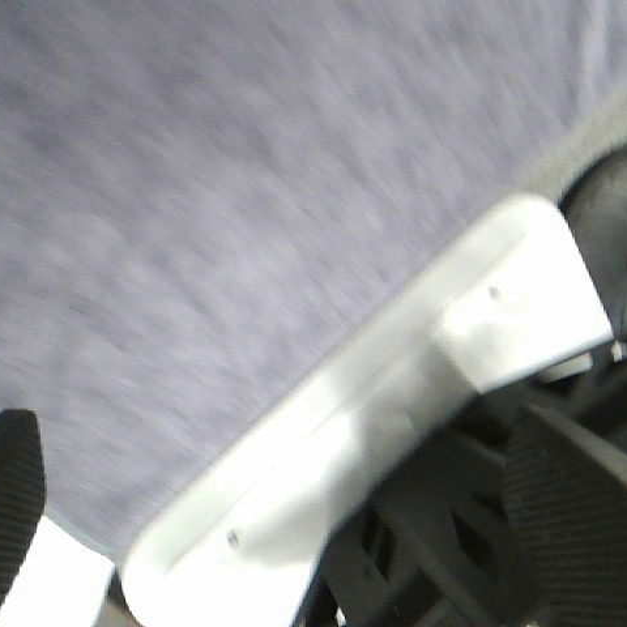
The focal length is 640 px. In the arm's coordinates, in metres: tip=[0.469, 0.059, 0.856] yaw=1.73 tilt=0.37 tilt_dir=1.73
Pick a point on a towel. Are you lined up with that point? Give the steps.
Towel: pixel (188, 196)
Going straight down, the gripper lands at: (145, 257)
Error right in the image: about 0.016 m
Error up in the image: about 0.021 m
Image right, in the arm's axes = (cos(yaw), sin(yaw)) = (cos(1.73), sin(1.73)) = (-0.159, 0.987)
Image up, in the arm's axes = (-sin(yaw), cos(yaw)) = (-0.987, -0.159)
Move = error right * image right + error up * image up = 0.016 * (-0.159, 0.987) + 0.021 * (-0.987, -0.159) = (-0.023, 0.012) m
New position = tip + move = (0.469, 0.059) + (-0.023, 0.012) = (0.446, 0.071) m
Distance to move = sqrt((-0.023)^2 + 0.012^2) = 0.026 m
Lined up (within 0.02 m)? 0.026 >= 0.02, so no
